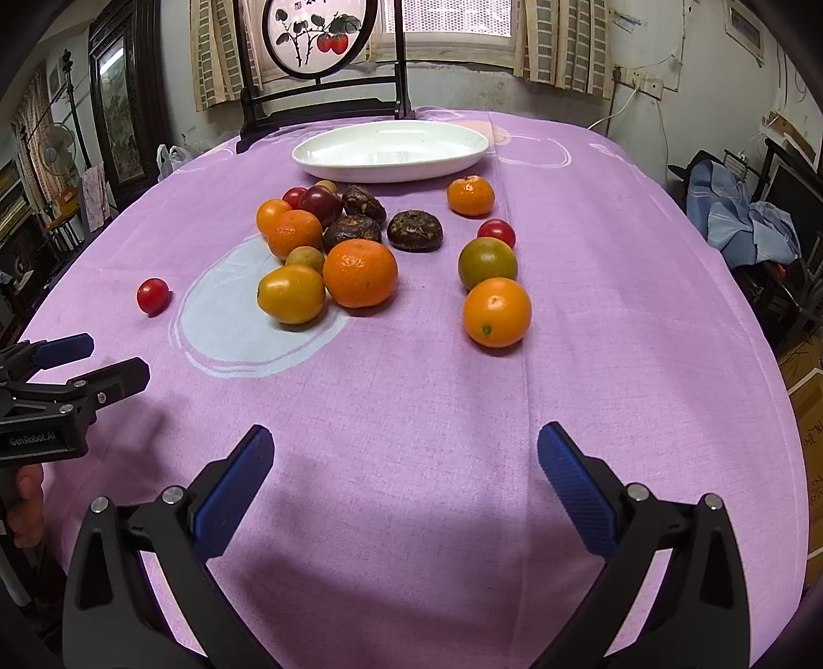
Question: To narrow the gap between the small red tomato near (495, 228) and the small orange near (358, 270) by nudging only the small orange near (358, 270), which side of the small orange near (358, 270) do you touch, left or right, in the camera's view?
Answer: left

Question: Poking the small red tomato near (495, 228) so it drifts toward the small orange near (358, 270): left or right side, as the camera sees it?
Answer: right

